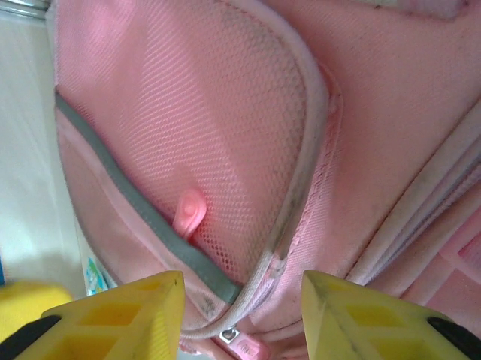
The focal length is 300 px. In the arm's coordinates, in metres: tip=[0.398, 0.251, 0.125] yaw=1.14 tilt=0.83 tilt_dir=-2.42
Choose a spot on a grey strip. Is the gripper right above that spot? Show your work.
Grey strip: pixel (222, 286)
Where the gripper would land: (254, 279)
Gap right in the image ≈ -0.014 m
Gap up in the image ≈ -0.008 m
Image right, in the arm's axes = (cos(yaw), sin(yaw)) = (cos(1.14), sin(1.14)) = (0.418, 0.909)
Image up, in the arm's axes = (-sin(yaw), cos(yaw)) = (-0.909, 0.418)
Move = gap right * image right + gap up * image up = -0.014 * (0.418, 0.909) + (-0.008) * (-0.909, 0.418) = (0.001, -0.016) m
New position = tip + move = (0.398, 0.251) + (0.001, -0.016) = (0.399, 0.235) m
Distance to move = sqrt(0.001^2 + (-0.016)^2) = 0.016 m
Lined up (within 0.02 m)? 0.016 < 0.02, so yes
